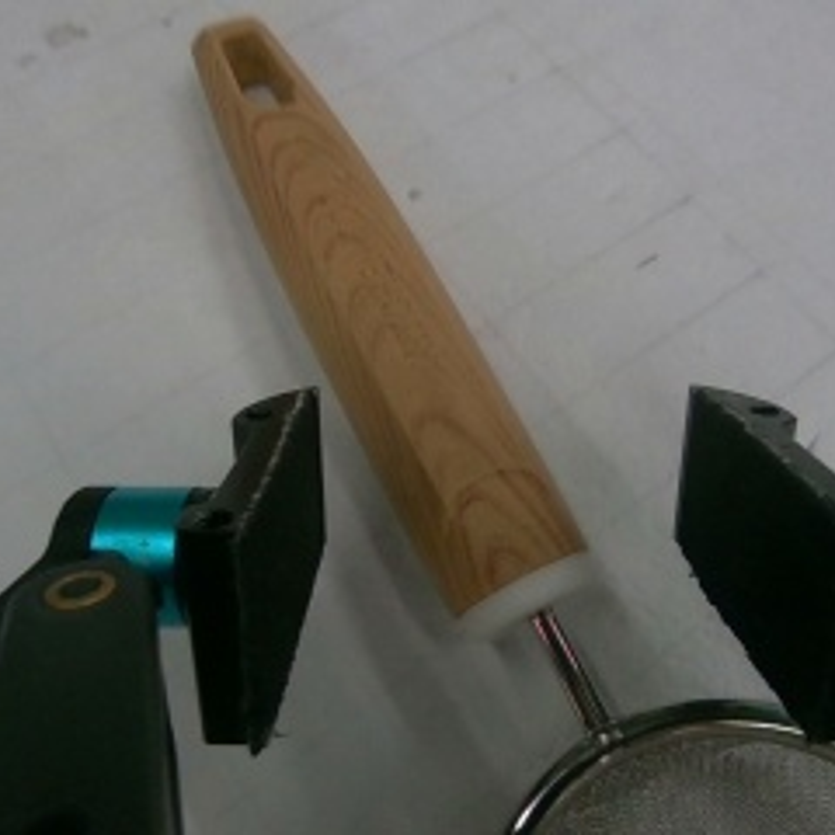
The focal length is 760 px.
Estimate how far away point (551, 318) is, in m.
0.130
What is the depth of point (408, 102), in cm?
14.9
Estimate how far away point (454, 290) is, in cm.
13.2
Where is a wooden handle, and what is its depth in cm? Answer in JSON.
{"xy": [436, 426], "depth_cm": 10.1}
